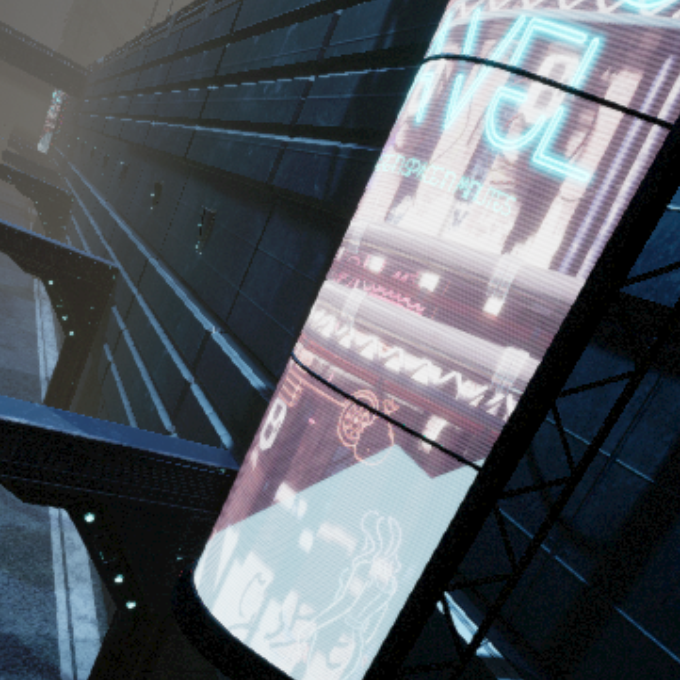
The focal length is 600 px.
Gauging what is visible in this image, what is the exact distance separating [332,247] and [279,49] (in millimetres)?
5210

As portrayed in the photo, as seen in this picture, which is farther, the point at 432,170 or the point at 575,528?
the point at 432,170

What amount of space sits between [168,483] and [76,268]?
12.1 metres

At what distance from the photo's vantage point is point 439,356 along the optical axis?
5468mm

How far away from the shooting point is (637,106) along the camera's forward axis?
4366mm

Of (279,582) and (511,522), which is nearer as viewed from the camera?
(511,522)

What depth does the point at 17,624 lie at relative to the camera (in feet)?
31.9

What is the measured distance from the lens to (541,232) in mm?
4751

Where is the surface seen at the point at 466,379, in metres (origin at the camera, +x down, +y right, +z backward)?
(0.36, 1.07, -5.09)

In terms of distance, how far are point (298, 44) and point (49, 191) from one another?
26.4 m

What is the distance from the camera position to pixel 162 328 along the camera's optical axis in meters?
12.8

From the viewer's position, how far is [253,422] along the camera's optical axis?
7.66 m

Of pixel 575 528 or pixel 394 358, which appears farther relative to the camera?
pixel 394 358

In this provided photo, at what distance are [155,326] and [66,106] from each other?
5569 centimetres

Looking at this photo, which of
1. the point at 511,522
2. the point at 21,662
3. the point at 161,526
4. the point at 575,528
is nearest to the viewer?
the point at 575,528

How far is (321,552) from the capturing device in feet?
18.3

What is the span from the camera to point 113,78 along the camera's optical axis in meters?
33.6

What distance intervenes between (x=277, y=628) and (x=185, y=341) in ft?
20.6

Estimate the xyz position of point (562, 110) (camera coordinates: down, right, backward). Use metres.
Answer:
(-1.72, 1.71, -4.96)

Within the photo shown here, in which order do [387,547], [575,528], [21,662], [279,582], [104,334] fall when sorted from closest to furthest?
[575,528] < [387,547] < [279,582] < [21,662] < [104,334]

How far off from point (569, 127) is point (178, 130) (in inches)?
530

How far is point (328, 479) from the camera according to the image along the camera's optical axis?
5.88 metres

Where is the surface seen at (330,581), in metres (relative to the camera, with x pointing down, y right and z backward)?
(2.37, -0.09, -5.62)
